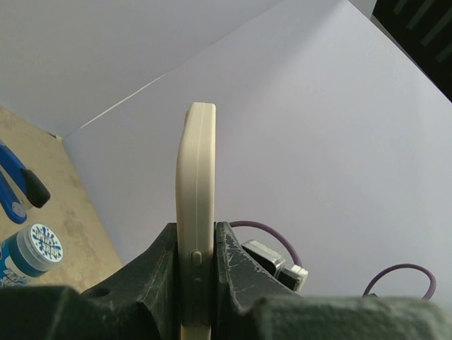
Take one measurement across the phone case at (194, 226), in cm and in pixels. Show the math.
Physical size ≈ 1.2 cm
Endpoints: (177, 226), (214, 226)
Apparent size = 214 - 177 = 37 px
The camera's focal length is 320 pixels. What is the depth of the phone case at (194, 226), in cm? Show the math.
Depth = focal length × physical size / apparent size = 320 × 1.2 / 37 = 10.4 cm
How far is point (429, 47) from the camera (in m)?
2.931
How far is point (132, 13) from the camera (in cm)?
70.0
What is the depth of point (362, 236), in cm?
76.8
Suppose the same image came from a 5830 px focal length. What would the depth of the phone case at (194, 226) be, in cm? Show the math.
Depth = focal length × physical size / apparent size = 5830 × 1.2 / 37 = 189.1 cm
